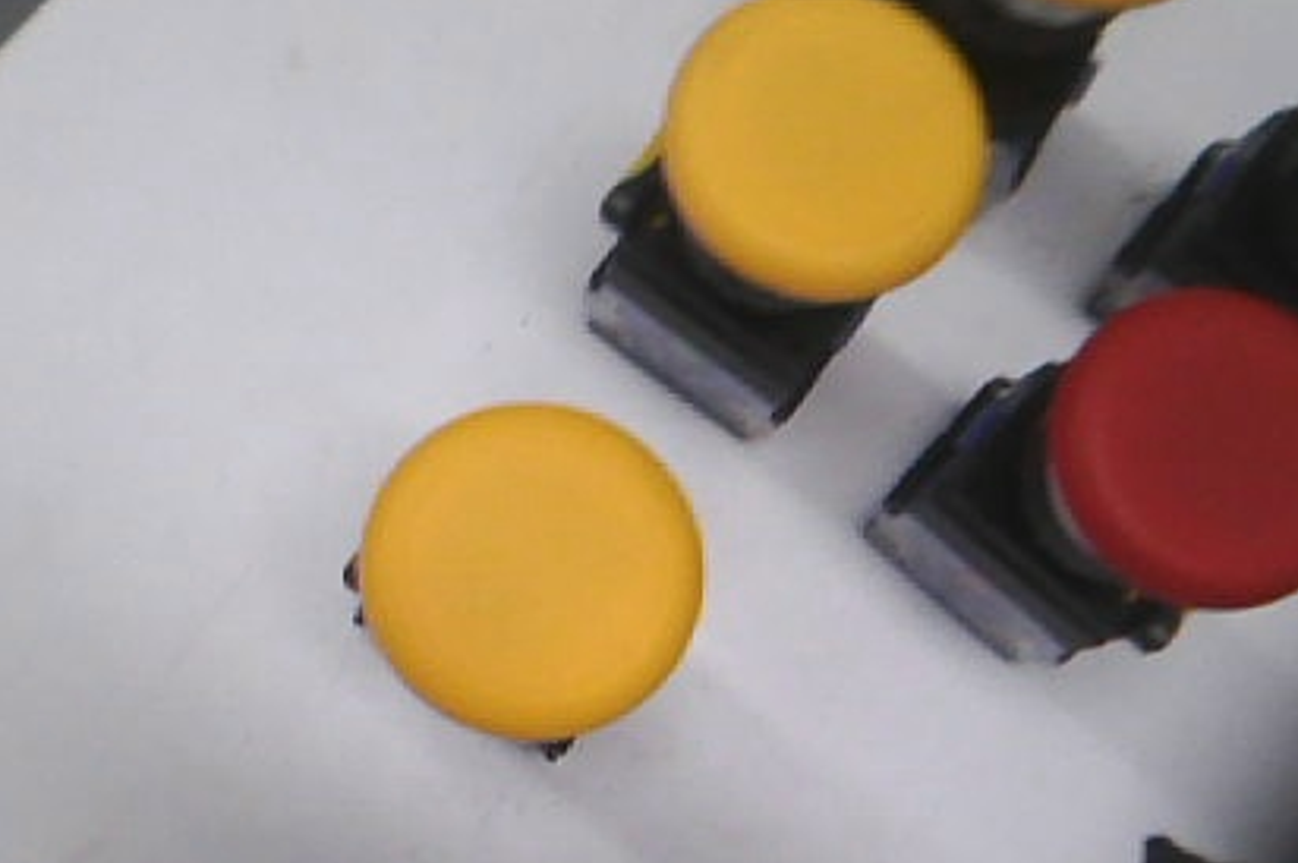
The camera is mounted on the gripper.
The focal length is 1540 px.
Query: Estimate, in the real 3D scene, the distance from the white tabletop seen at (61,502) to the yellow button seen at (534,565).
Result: 0.104 m
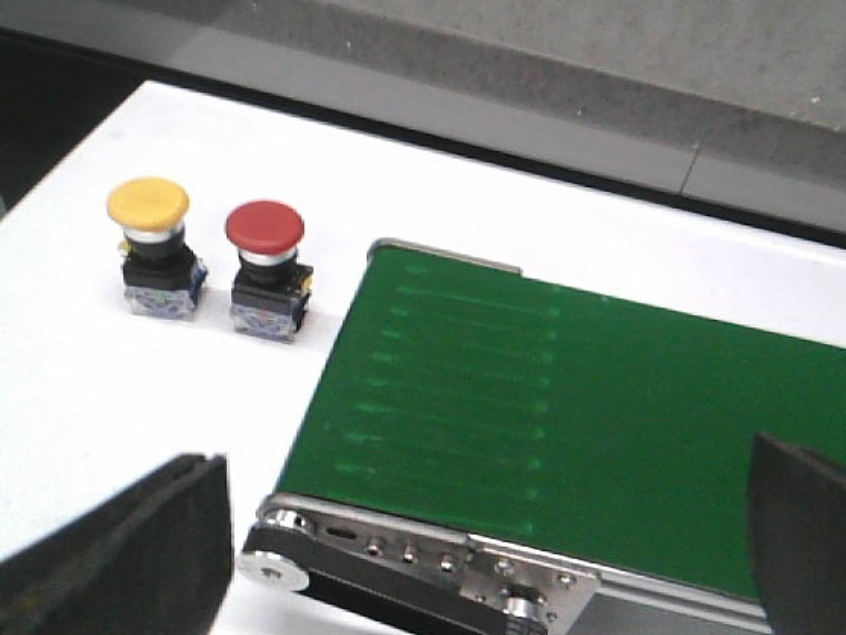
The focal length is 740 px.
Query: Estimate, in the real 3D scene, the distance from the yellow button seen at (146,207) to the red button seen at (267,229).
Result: 0.060 m
